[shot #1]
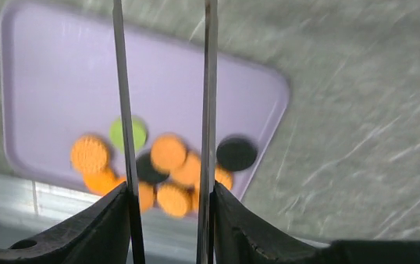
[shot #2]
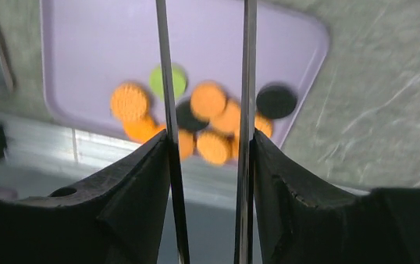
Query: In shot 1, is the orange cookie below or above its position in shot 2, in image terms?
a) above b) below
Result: b
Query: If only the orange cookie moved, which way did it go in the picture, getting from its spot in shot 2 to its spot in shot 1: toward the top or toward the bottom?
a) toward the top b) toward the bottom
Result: b
